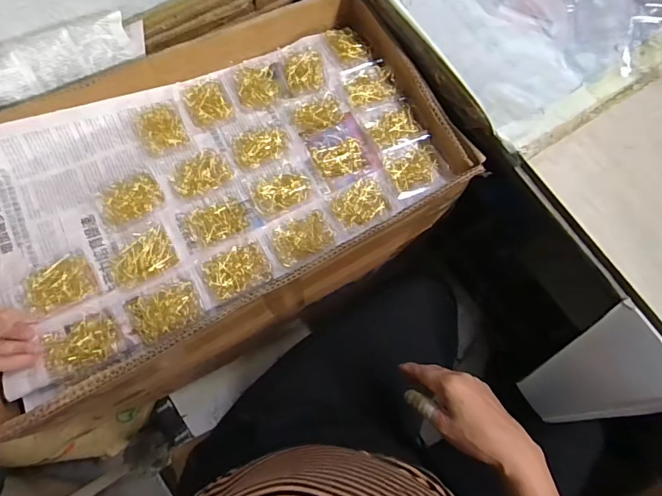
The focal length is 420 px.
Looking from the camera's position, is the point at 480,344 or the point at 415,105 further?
the point at 480,344

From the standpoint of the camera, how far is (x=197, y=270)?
0.46 metres

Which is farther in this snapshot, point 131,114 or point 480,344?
point 480,344

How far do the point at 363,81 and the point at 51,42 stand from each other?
399mm

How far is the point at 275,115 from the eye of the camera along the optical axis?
0.55 meters

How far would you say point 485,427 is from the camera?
0.40 metres

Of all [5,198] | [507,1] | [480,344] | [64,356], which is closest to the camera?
[64,356]

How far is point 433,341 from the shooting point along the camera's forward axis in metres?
0.59

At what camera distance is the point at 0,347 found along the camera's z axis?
1.362 feet

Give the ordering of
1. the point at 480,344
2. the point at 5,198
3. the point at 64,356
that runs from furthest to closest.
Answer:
the point at 480,344, the point at 5,198, the point at 64,356

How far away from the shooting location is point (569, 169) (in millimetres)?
482

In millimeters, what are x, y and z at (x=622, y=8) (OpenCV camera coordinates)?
(362, -298, 523)

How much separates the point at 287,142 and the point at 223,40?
153mm

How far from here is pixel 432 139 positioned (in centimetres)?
53.1

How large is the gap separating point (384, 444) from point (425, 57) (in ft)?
1.50

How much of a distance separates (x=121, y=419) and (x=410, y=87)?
2.888ft

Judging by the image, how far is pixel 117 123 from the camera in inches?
20.85

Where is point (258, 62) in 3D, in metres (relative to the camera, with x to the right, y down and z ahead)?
(-0.099, -0.252, 0.572)

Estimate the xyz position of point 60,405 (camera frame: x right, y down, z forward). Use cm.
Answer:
(-24.9, 14.6, 38.8)

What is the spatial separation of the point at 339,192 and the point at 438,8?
26.4cm

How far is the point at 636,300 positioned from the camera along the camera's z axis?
448 millimetres

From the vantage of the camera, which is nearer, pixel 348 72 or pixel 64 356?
pixel 64 356

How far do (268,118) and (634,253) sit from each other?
456 mm
